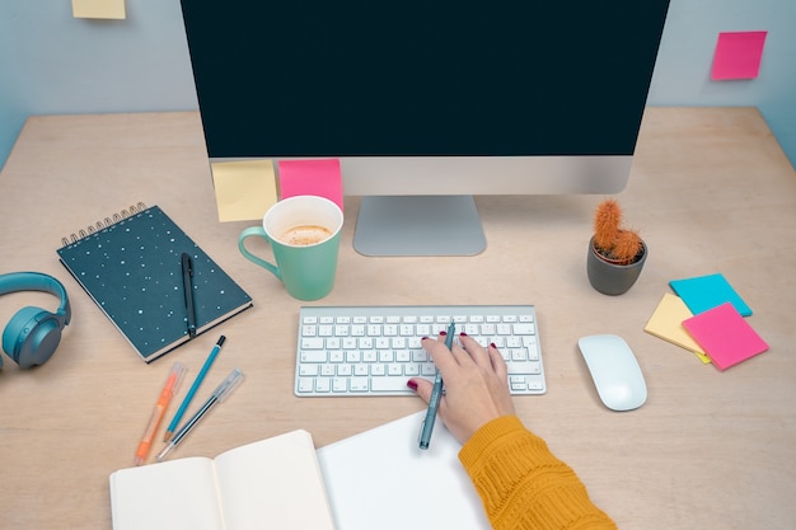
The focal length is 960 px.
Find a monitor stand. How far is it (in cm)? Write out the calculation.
Location: (418, 226)
Edges: (356, 225), (481, 226)
Span in the image = sqrt((481 - 356)**2 + (226 - 225)**2) = 125 px
Real span ~ 16.2 cm
Depth = focal length * real span / span in the image = 960 * 16.2 / 125 = 124.4 cm
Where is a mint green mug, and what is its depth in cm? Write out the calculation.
Location: (300, 244)
Edges: (293, 197), (308, 299)
Span in the image = sqrt((308 - 293)**2 + (299 - 197)**2) = 103 px
Real span ~ 12.2 cm
Depth = focal length * real span / span in the image = 960 * 12.2 / 103 = 113.7 cm
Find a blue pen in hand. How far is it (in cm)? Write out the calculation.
Location: (435, 397)
Edges: (422, 448), (452, 319)
Span in the image = sqrt((452 - 422)**2 + (448 - 319)**2) = 132 px
Real span ~ 13.7 cm
Depth = focal length * real span / span in the image = 960 * 13.7 / 132 = 99.6 cm
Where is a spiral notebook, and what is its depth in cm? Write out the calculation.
Location: (150, 280)
Edges: (74, 234), (221, 320)
Span in the image = sqrt((221 - 74)**2 + (320 - 234)**2) = 170 px
Real span ~ 20.7 cm
Depth = focal length * real span / span in the image = 960 * 20.7 / 170 = 116.9 cm
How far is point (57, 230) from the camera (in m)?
1.24
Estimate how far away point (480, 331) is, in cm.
110.6
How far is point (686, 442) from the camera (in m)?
1.01
